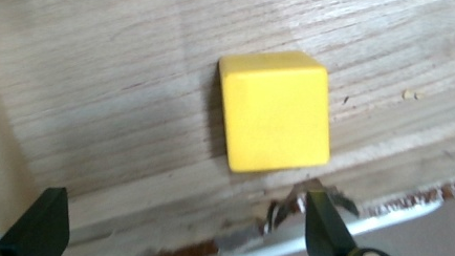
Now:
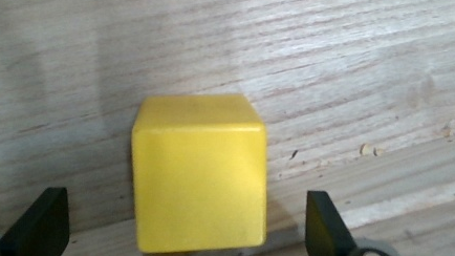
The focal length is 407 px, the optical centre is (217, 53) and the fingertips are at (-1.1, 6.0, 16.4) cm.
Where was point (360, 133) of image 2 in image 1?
[402, 80]
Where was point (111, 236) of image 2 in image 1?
[200, 169]
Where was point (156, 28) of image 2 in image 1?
[228, 0]
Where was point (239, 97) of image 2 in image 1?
[299, 52]
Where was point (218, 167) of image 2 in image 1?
[291, 103]
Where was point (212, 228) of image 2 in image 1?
[287, 151]
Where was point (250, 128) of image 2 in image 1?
[315, 70]
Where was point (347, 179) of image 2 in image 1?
[392, 118]
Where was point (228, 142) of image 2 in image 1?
[298, 82]
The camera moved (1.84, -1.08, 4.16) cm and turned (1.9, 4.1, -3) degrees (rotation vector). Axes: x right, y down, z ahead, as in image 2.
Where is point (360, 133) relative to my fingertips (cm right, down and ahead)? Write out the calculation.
Match in image 1: (402, 80)
Lens distortion: small
Without the rotation = (402, 80) rotated by (-1.9, -4.1, 3) degrees = (366, 101)
Shift in y = 101 - 133 = -32 px
Pixels from centre = 101 - 53 = 48 px
Depth = (focal length * move down - pixels from centre * move ahead) / shift = (407 * (-1.08) - 48 * 4.16) / (-32) = (-439.56 - 199.68) / (-32) = -639.24 / (-32) = 20.0 cm
Right of the camera = (x - centre x) * depth / focal length = (360 - 217) * 20.0 / 407 = 7.0 cm
Down from the camera = (y - centre y) * depth / focal length = (133 - 53) * 20.0 / 407 = 3.9 cm
From the fingertips = (right, down, depth) - fingertips = (7.0, 3.9, 20.0) - (-1.1, 6.0, 16.4) = (8.1, -2.1, 3.6) cm
Between the fingers? no
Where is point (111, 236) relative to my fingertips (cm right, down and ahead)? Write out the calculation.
Match in image 1: (200, 169)
Lens distortion: small
Without the rotation = (200, 169) rotated by (-1.9, -4.1, 3) degrees = (164, 183)
Shift in x = 164 - 111 = 53 px
Pixels from centre = 164 - 217 = -53 px
Depth = (focal length * move right - pixels from centre * move ahead) / shift = (407 * 1.84 - (-53) * 4.16) / 53 = (748.88 - (-220.48)) / 53 = 969.36 / 53 = 18.3 cm
Right of the camera = (x - centre x) * depth / focal length = (111 - 217) * 18.3 / 407 = -4.8 cm
Down from the camera = (y - centre y) * depth / focal length = (236 - 53) * 18.3 / 407 = 8.2 cm
From the fingertips = (right, down, depth) - fingertips = (-4.8, 8.2, 18.3) - (-1.1, 6.0, 16.4) = (-3.7, 2.2, 1.9) cm
Between the fingers? no
